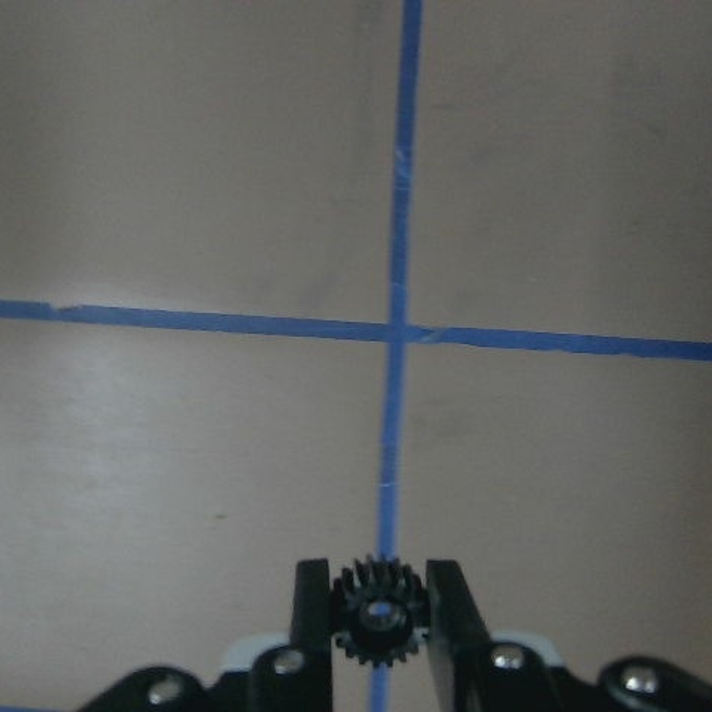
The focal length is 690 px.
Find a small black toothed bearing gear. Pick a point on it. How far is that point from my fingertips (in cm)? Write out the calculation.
Where the fingertips would meet: pixel (377, 604), depth ≈ 16.0 cm
Small black toothed bearing gear: pixel (377, 594), depth ≈ 13.9 cm
Forward = object depth - fingertip depth = 13.9 - 16.0 = -2.1 cm
Right of the fingertips ≈ -0.1 cm
Down from the fingertips ≈ -1.0 cm
Straight-line distance = sqrt(forward^2 + right^2 + down^2) = sqrt((-2.1)^2 + (-0.1)^2 + (-1.0)^2) = 2.3 cm
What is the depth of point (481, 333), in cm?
37.3
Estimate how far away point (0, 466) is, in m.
0.392
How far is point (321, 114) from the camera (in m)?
0.364
